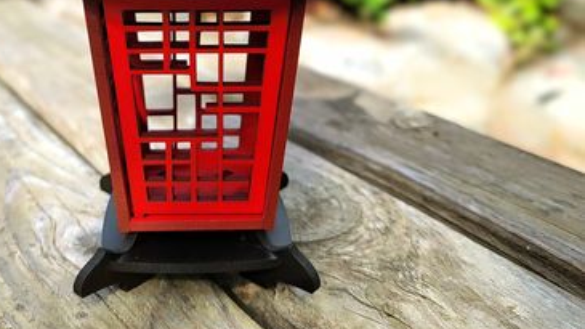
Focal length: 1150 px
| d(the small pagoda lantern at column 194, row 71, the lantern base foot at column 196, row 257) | 9.0cm |
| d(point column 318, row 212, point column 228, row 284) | 8.3cm |
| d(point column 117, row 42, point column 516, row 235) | 22.2cm |
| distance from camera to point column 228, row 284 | 52.9cm |
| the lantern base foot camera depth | 52.0cm |
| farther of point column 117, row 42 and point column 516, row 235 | point column 516, row 235 |
